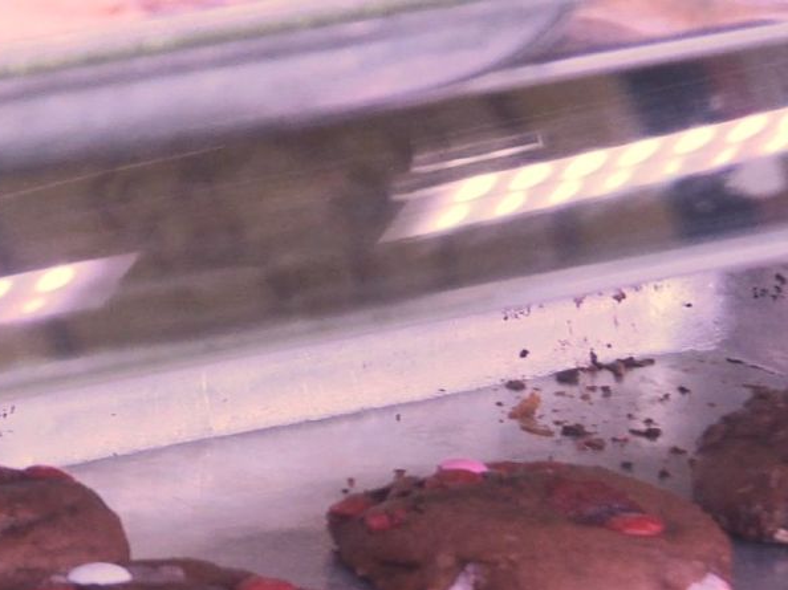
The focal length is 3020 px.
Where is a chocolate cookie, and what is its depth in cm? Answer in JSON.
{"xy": [536, 549], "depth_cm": 86.9}
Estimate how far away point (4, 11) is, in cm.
49.0
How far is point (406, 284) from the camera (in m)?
0.54
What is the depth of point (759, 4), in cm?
54.1
